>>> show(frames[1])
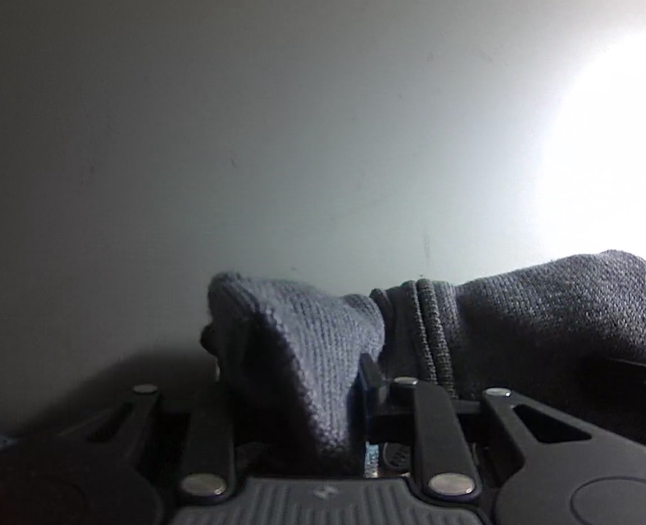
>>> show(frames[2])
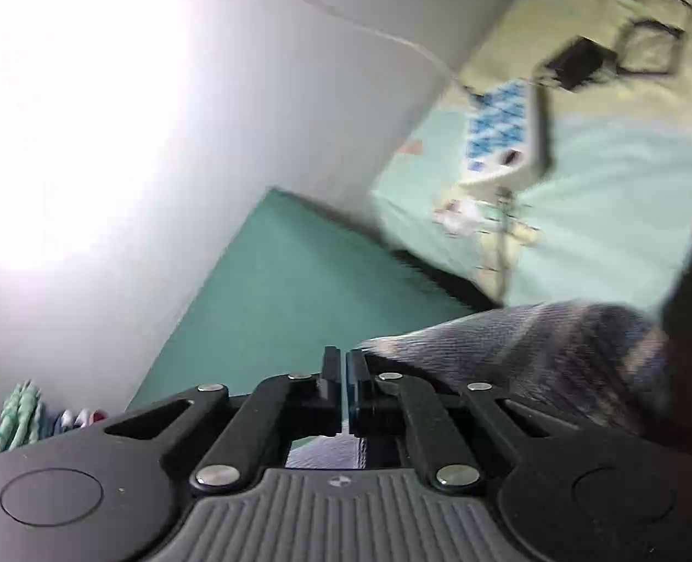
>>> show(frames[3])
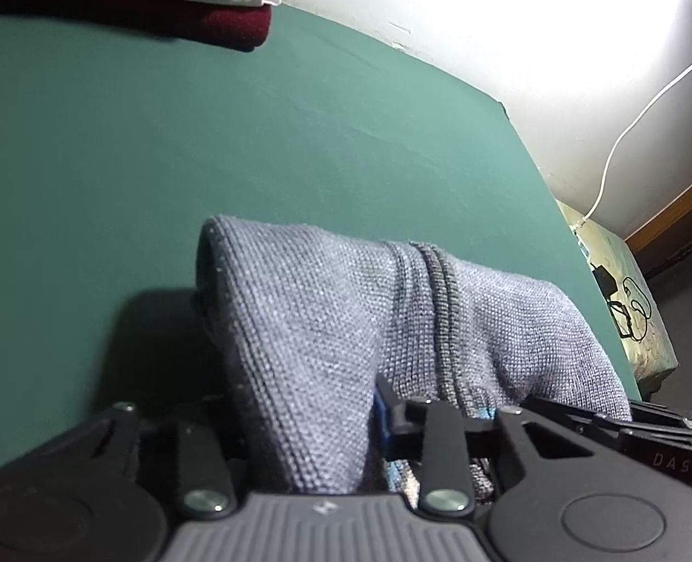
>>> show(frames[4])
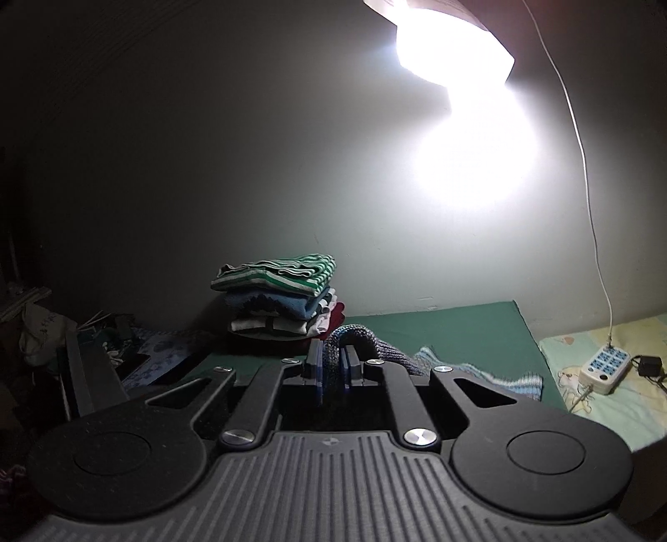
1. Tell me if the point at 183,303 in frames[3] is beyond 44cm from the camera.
nope
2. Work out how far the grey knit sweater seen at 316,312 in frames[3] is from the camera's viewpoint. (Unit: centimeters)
The grey knit sweater seen at 316,312 in frames[3] sits about 12.4cm away.
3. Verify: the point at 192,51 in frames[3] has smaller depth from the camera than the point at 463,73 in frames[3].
yep
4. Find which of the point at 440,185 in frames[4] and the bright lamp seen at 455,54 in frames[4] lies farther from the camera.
The point at 440,185 in frames[4], it's more distant.
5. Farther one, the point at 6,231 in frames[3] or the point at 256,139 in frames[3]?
I think the point at 256,139 in frames[3].
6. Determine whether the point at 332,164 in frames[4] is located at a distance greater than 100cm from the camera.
nope
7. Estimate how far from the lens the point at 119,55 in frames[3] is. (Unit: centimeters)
Looks like 25.8cm.
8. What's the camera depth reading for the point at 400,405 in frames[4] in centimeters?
Maybe 7.0cm.
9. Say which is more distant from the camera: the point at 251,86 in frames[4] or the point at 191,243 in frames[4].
The point at 191,243 in frames[4] lies farther out.
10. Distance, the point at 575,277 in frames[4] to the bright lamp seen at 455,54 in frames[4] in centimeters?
approx 66.8cm
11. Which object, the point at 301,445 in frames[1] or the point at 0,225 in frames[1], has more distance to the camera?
I'd go with the point at 0,225 in frames[1].
